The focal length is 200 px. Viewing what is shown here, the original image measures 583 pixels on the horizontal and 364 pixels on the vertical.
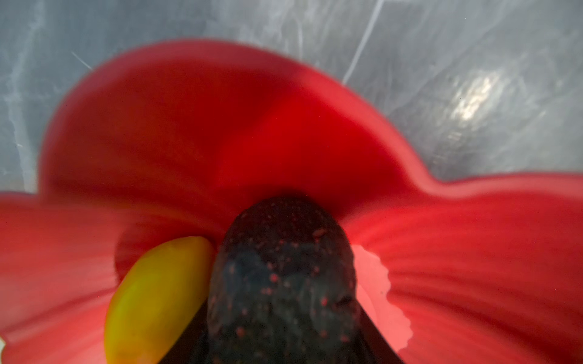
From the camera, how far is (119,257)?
0.098 metres

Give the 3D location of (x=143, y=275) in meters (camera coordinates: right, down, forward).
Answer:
(-0.057, 0.038, 0.083)

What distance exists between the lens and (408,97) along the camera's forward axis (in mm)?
74

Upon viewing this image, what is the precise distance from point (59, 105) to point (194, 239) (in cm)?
9.1

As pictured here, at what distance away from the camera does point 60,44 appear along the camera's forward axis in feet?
0.295

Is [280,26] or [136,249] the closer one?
[280,26]

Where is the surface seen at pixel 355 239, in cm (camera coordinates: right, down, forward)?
(3.2, 2.6, 9.1)

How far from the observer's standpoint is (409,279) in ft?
0.304

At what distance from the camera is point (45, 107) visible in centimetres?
10.2

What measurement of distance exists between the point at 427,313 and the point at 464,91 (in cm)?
9.1

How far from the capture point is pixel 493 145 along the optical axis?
0.075 meters

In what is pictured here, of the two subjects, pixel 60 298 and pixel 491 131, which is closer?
pixel 491 131

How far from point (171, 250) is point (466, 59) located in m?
0.131

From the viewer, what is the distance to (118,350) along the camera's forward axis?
0.248 ft

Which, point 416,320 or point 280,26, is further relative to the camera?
point 416,320

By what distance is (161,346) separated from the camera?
7.5 cm

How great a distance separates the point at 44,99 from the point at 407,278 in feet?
0.632
